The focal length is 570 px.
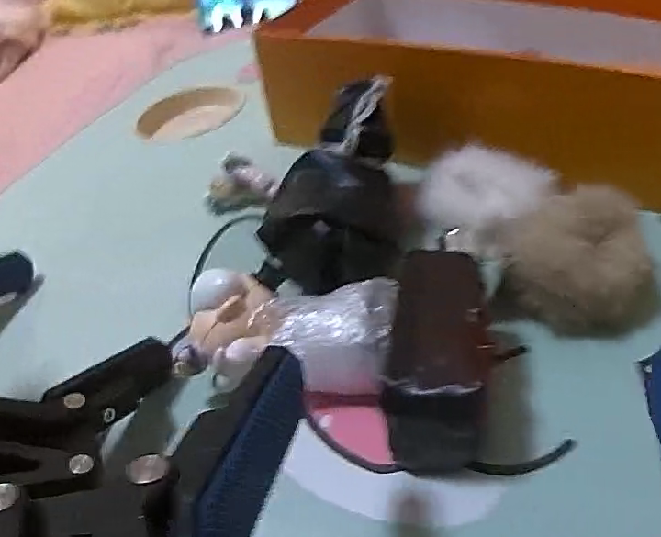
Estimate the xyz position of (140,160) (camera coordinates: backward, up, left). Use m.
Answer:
(-0.325, 0.061, 0.117)

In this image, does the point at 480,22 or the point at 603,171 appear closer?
the point at 603,171

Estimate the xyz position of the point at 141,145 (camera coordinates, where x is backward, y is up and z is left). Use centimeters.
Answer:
(-33.8, 7.3, 12.2)

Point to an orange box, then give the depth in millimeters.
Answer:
(522, 104), 213 millimeters

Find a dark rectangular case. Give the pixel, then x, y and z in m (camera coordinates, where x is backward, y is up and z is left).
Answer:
(440,361), at (-0.141, -0.024, -0.027)

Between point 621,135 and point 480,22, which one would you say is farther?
point 480,22

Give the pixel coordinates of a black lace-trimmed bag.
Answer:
(339, 214)

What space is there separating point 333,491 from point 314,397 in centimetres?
3.5

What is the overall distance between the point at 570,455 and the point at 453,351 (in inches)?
2.06

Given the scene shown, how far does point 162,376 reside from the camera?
19.3 cm

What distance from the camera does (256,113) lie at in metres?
0.345

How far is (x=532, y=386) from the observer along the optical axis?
0.172 meters

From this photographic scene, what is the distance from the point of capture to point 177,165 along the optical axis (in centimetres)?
31.2

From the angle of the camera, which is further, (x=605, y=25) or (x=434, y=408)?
(x=605, y=25)

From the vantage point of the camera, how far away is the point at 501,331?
0.191 meters

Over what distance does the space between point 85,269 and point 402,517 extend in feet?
0.613

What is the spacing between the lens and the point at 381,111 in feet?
0.707

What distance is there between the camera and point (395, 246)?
0.209 meters

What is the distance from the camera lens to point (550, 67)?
195mm

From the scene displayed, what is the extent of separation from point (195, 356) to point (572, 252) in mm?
129
